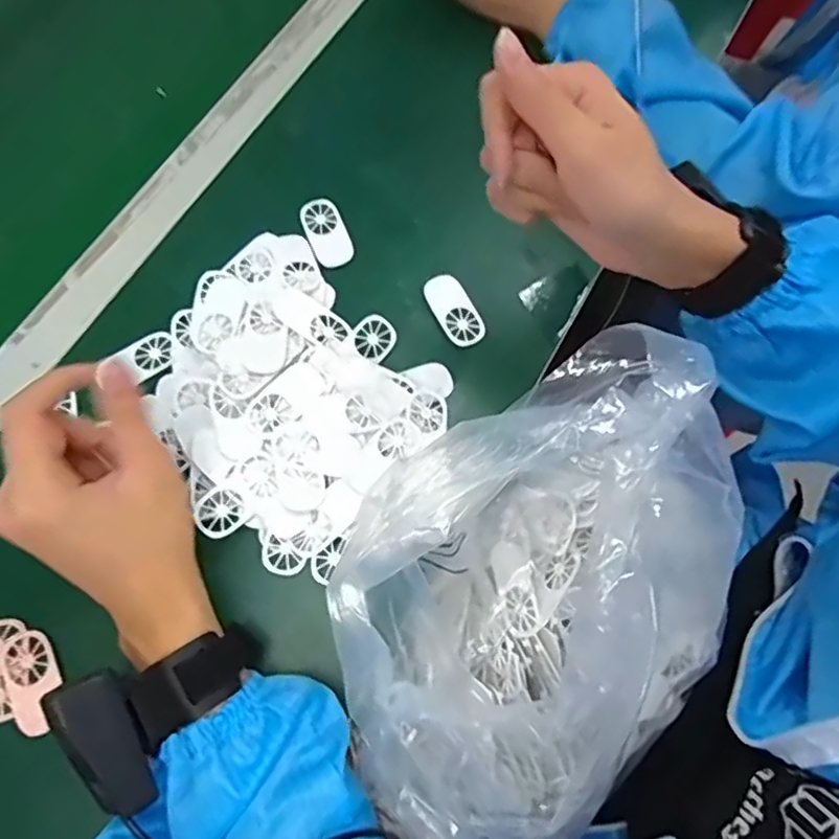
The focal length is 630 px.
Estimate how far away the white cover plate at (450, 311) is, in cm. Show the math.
Edges: (433, 277), (475, 344)
True size ≈ 5.8 cm
Size in the image = √((475 − 433)² + (344 − 277)²) = 79 px
Depth = focal length × true size / size in the image = 630 × 5.8 / 79 = 46.3 cm
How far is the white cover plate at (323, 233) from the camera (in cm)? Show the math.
Edges: (311, 200), (342, 266)
True size ≈ 5.5 cm
Size in the image = √((342 − 311)² + (266 − 200)²) = 73 px
Depth = focal length × true size / size in the image = 630 × 5.5 / 73 = 47.5 cm
